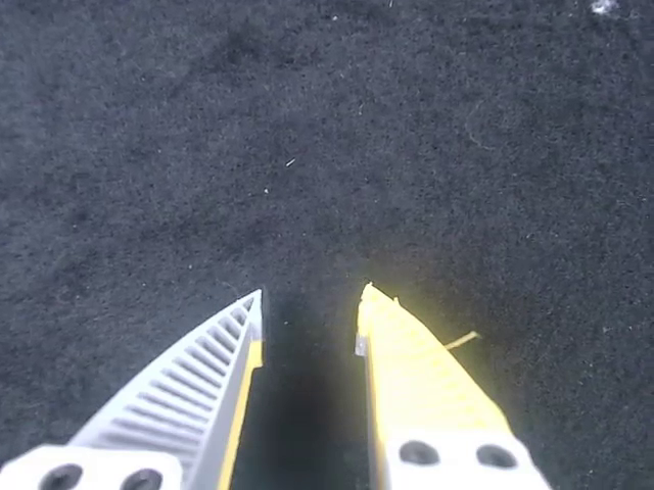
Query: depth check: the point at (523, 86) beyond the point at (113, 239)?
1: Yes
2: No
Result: 1
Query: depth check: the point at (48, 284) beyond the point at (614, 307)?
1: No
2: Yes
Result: 1
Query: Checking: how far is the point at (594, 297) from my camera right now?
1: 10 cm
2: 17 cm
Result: 2
